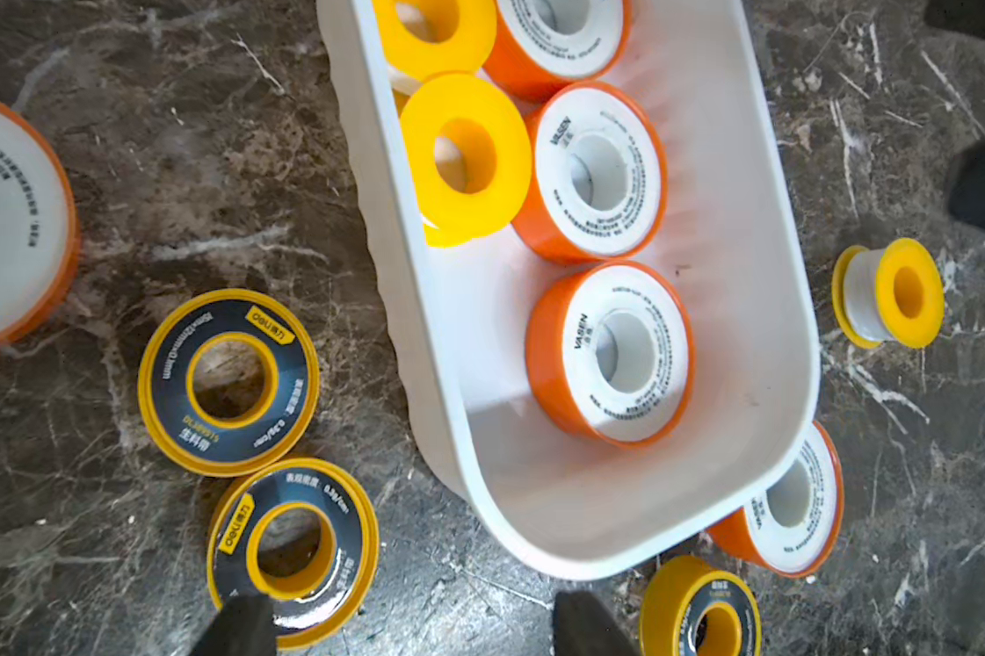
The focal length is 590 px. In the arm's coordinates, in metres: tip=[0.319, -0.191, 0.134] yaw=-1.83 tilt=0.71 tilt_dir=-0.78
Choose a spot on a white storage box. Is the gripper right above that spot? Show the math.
White storage box: at (751, 144)
Spot straight below the gripper: (278, 495)
Error right in the image ≈ 0.168 m
Error up in the image ≈ 0.118 m
Image right, in the arm's axes = (cos(yaw), sin(yaw)) = (cos(-1.83), sin(-1.83)) = (-0.256, -0.967)
Image up, in the arm's axes = (-sin(yaw), cos(yaw)) = (0.967, -0.256)
Move = error right · image right + error up · image up = 0.168 · (-0.256, -0.967) + 0.118 · (0.967, -0.256) = (0.071, -0.193) m
New position = tip + move = (0.319, -0.191) + (0.071, -0.193) = (0.390, -0.384) m
Length of the move = √(0.071² + (-0.193)²) = 0.206 m
Lined up (within 0.02 m)? 0.206 ≥ 0.02, so no
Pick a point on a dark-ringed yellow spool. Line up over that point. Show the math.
Dark-ringed yellow spool: at (294, 548)
Spot straight below the gripper: (278, 495)
Error right in the image ≈ 0.010 m
Error up in the image ≈ -0.021 m
Image right, in the arm's axes = (cos(yaw), sin(yaw)) = (cos(-1.83), sin(-1.83)) = (-0.256, -0.967)
Image up, in the arm's axes = (-sin(yaw), cos(yaw)) = (0.967, -0.256)
Move = error right · image right + error up · image up = 0.010 · (-0.256, -0.967) + (-0.021) · (0.967, -0.256) = (-0.023, -0.004) m
New position = tip + move = (0.319, -0.191) + (-0.023, -0.004) = (0.296, -0.195) m
Length of the move = √((-0.023)² + (-0.004)²) = 0.023 m
Already lined up (within 0.02 m)? 0.023 ≥ 0.02, so no
